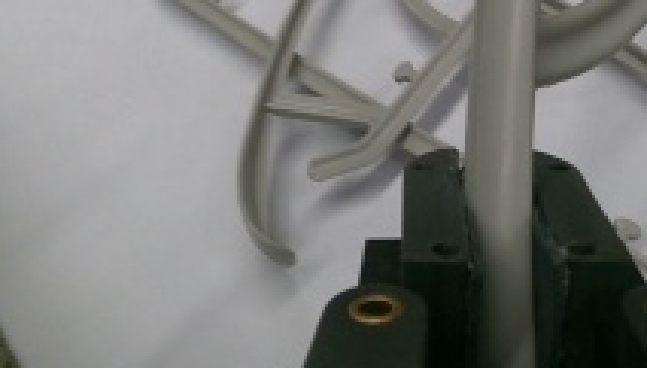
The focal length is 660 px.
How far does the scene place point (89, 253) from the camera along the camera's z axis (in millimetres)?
287

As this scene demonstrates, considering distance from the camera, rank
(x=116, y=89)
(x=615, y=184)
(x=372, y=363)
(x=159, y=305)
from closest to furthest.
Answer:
(x=372, y=363), (x=615, y=184), (x=159, y=305), (x=116, y=89)

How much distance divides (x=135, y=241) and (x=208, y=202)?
33 millimetres

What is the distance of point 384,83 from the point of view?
0.966 ft

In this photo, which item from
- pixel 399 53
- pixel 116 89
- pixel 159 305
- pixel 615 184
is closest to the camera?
pixel 615 184

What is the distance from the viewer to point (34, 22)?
1.235 ft

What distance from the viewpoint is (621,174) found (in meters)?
0.240

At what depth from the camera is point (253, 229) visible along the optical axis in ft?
0.813

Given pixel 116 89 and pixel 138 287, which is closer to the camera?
pixel 138 287

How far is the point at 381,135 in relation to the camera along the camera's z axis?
26.0 centimetres

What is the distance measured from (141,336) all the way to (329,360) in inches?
8.27

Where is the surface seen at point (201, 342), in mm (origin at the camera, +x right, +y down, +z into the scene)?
(-43, 58, 252)

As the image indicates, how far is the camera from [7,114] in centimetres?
34.4

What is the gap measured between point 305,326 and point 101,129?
0.146 metres

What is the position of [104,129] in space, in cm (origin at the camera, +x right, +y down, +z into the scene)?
(-10.0, -2.6, 32.2)

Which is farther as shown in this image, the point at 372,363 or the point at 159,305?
the point at 159,305

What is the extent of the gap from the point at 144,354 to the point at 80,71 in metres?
0.160

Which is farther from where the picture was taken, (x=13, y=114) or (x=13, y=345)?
(x=13, y=114)

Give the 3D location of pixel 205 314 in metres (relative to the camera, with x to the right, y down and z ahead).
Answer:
(-0.043, 0.049, 0.258)

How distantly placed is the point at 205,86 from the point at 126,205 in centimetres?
6.6

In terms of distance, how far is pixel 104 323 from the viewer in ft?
0.878

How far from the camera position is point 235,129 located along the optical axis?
0.990 ft

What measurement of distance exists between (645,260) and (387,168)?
0.106 m
